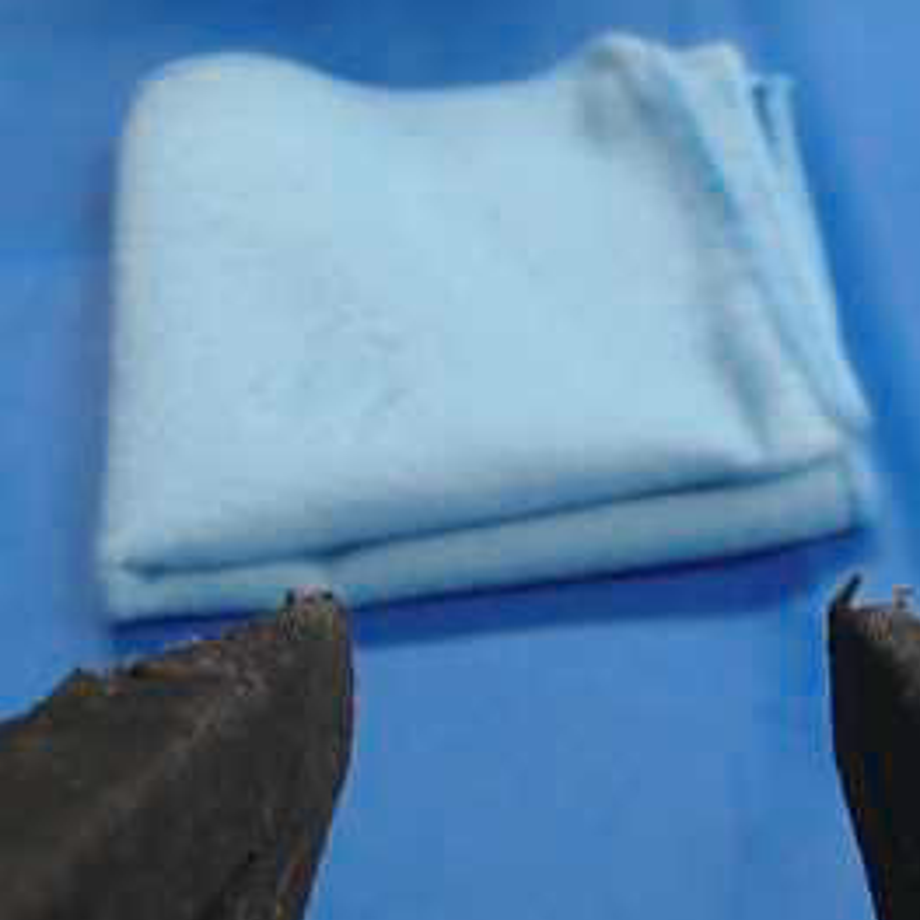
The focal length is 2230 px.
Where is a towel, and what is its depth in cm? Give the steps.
Position in the image: (456, 323)
Opposite edges: (109, 342), (835, 297)
Apparent size = sqrt((835 - 109)^2 + (342 - 297)^2) = 727 px
Actual size ≈ 14.7 cm
Distance = focal length * actual size / apparent size = 2230 * 14.7 / 727 = 45.1 cm
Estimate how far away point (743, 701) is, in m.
0.396
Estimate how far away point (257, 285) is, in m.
0.454
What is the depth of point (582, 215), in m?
0.470
